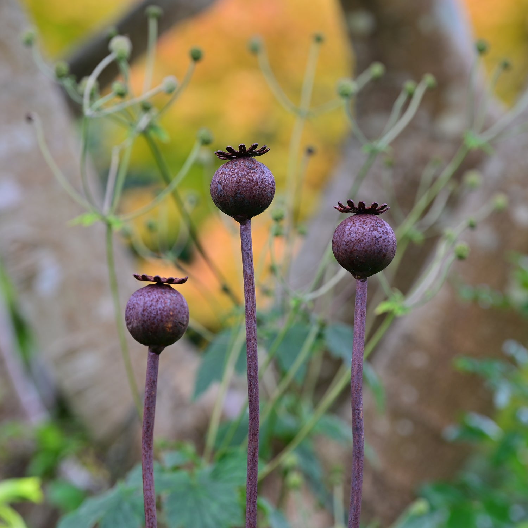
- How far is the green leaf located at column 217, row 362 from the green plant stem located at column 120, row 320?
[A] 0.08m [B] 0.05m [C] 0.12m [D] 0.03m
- [A] 0.08m
